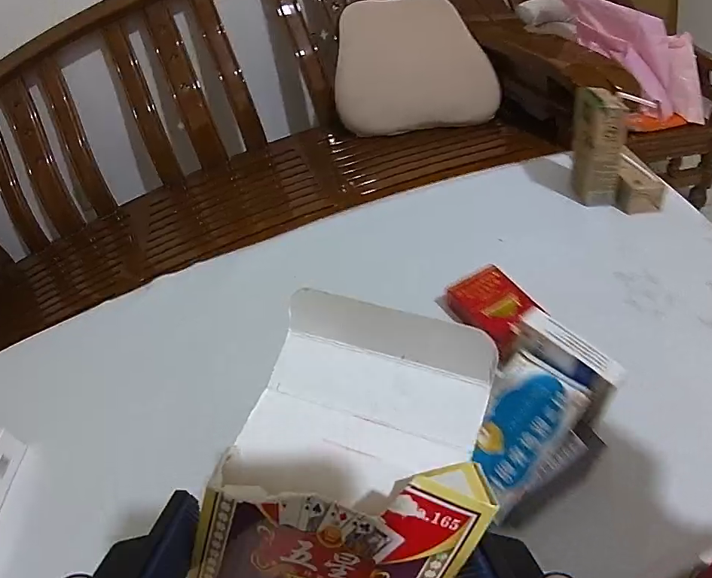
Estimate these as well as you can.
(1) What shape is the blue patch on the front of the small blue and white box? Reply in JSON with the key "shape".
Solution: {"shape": "oval"}
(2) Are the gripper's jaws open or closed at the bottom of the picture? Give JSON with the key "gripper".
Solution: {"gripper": "open"}
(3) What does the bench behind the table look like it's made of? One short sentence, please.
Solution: The bench looks like it's made of glossy brown wood.
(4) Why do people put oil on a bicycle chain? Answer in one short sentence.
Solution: Oil reduces friction and helps keep the chain from rusting.
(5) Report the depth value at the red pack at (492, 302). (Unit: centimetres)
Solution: The red pack at (492, 302) has a depth from the camera of 38.5 centimetres.
